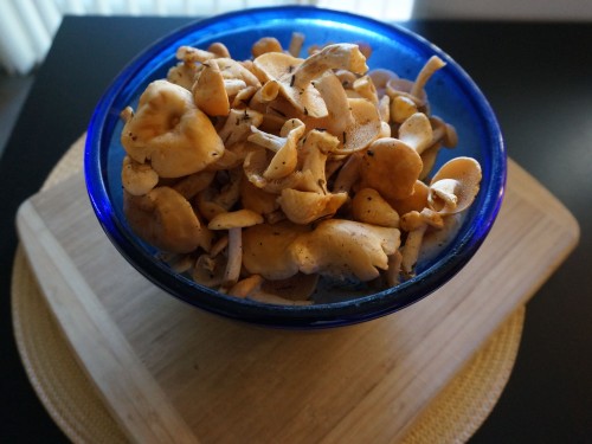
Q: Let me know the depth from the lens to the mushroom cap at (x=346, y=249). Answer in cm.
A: ~46.3 cm
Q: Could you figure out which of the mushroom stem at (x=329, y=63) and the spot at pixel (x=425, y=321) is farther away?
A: the spot at pixel (x=425, y=321)
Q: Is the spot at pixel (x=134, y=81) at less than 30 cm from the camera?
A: no
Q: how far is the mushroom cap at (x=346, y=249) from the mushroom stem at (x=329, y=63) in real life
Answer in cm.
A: ~10.8 cm
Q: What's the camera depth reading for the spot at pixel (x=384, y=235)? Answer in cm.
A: ~47.3 cm
